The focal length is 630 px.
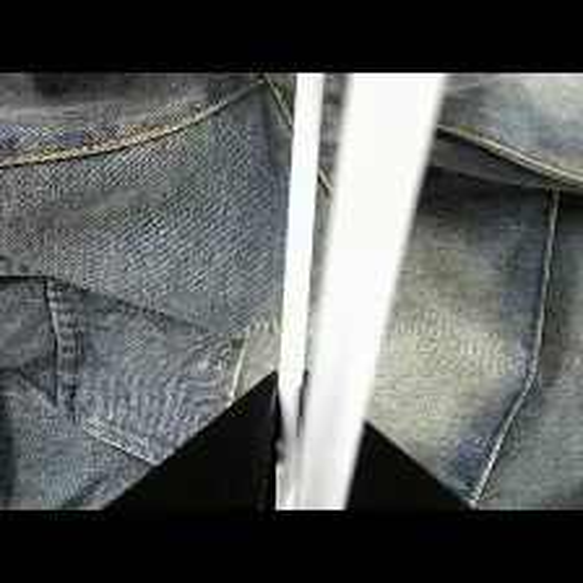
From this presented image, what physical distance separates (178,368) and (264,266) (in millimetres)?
60

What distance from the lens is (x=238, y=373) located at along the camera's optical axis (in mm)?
263

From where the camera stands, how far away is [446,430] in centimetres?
29.2

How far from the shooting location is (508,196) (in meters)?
0.299

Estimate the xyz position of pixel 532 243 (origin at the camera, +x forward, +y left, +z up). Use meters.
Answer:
(0.299, -0.124, 0.028)

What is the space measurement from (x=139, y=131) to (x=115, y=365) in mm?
101

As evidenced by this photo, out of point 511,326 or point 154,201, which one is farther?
point 511,326

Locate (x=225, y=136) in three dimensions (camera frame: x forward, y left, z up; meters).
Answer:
(0.212, 0.016, 0.056)

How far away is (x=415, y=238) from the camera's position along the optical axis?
29.1 centimetres

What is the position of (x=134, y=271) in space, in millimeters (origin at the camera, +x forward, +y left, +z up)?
(223, 49, 11)

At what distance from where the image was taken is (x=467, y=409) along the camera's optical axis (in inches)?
11.46

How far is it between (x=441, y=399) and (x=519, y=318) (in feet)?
0.178

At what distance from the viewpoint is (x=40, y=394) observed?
0.878ft

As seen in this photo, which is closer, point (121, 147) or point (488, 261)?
point (121, 147)

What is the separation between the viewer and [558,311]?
0.295 m

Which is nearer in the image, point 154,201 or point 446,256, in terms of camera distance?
point 154,201

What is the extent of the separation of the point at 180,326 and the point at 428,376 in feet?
0.376

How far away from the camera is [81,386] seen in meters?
0.264

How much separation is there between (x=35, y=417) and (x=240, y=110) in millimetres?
156

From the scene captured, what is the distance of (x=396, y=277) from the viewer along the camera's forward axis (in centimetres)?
28.0

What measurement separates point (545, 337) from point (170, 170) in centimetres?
19.4
